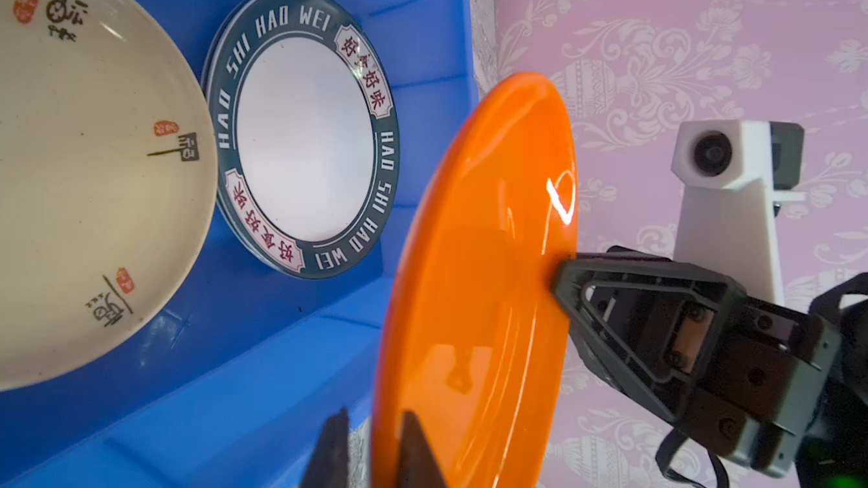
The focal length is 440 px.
Input: Suppose a fan blew on the lettered plate at x=298, y=88 from the side that faces the centre of the picture. Which way would it get pushed, left or right?
Output: left
Input: Would someone who claims the lettered plate at x=298, y=88 lies right of the image centre be mistaken?
Output: yes
